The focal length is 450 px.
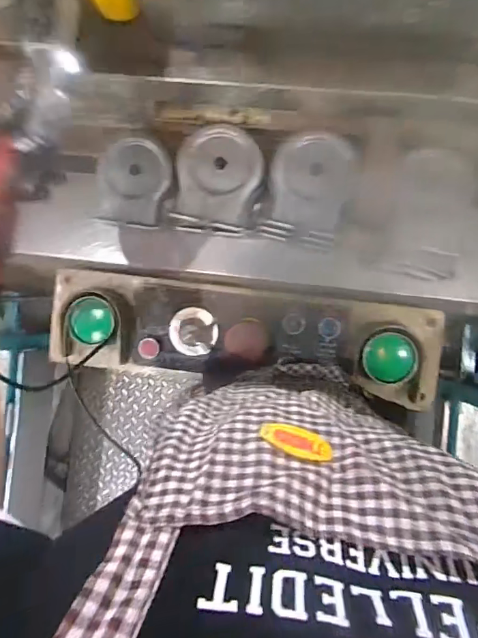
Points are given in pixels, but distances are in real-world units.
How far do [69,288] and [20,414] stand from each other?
0.549 meters

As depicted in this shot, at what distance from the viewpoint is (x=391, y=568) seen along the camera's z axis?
235 mm

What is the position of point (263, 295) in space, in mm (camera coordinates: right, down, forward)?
(34, -33, 637)

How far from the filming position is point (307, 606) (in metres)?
0.207

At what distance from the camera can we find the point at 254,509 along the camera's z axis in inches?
9.26

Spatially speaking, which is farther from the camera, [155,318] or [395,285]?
[155,318]

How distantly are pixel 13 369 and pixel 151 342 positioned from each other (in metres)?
0.593

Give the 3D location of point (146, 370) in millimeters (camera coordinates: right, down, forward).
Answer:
(-139, 76, 685)

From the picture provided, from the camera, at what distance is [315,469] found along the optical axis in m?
0.275

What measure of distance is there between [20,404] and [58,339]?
1.714ft

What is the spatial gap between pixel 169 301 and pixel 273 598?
0.508 m

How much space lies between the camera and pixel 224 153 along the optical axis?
20.82 inches

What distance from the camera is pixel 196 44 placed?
0.457 m

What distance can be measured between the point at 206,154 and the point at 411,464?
0.394 m

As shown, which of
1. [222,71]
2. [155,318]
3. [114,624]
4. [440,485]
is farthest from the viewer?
[155,318]

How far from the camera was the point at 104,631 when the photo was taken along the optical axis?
0.599ft

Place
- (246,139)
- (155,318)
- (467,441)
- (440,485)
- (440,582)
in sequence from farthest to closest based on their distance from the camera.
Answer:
(467,441)
(155,318)
(246,139)
(440,485)
(440,582)

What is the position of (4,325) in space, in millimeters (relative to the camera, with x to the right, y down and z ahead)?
(-552, 14, 1079)

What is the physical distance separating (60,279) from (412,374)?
1.709ft

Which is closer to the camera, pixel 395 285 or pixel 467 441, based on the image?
pixel 395 285

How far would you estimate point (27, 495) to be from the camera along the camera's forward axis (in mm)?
1123

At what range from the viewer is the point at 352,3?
0.384 metres
